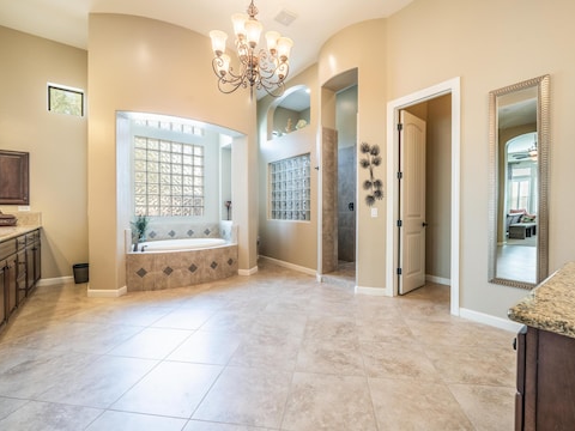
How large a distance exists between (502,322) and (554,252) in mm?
814

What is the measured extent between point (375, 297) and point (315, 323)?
1.17 meters

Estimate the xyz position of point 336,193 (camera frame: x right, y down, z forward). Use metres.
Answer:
(0.86, -0.38, 4.77)

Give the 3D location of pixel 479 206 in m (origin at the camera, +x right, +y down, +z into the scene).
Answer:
(1.97, -0.09, 2.72)

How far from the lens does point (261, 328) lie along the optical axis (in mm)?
2732

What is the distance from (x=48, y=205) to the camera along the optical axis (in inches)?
175

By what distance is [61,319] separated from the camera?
3097 mm

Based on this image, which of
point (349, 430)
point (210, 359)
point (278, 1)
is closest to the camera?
point (349, 430)

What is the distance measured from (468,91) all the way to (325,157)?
221 cm

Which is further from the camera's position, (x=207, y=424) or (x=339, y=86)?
(x=339, y=86)

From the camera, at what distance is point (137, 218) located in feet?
17.7

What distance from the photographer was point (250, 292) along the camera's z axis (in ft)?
12.8

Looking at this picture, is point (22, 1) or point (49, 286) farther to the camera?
point (49, 286)

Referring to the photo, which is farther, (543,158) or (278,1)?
(278,1)

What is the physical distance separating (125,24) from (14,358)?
3.93 meters

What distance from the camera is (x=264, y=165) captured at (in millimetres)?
6335

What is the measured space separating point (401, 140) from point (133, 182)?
471 centimetres

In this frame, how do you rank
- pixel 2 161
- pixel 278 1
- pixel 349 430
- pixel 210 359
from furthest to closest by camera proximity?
pixel 2 161 > pixel 278 1 > pixel 210 359 > pixel 349 430

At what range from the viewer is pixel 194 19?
392 cm

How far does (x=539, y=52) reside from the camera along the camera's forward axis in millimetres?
2276

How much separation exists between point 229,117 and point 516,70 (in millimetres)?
3740

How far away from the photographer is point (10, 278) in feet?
9.50

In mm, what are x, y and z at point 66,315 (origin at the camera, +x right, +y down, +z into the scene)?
(-2368, 1082, 3199)
